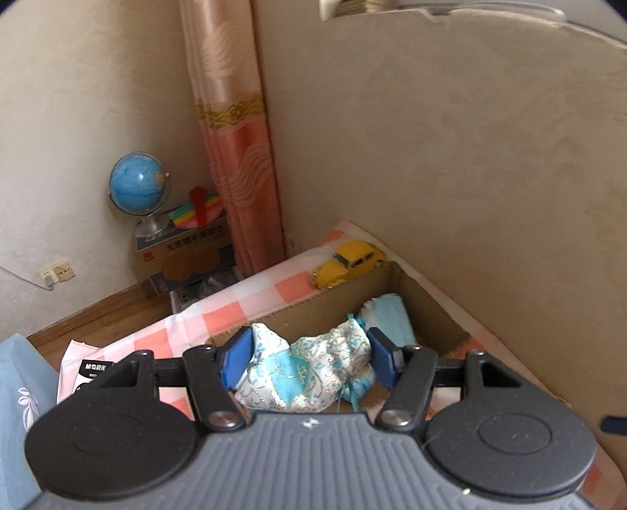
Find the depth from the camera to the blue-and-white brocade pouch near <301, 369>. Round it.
5 in
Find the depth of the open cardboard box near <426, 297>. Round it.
12 in
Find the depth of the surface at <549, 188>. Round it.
8 in
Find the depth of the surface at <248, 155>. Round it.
28 in
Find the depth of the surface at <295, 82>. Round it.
20 in
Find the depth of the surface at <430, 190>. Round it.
13 in
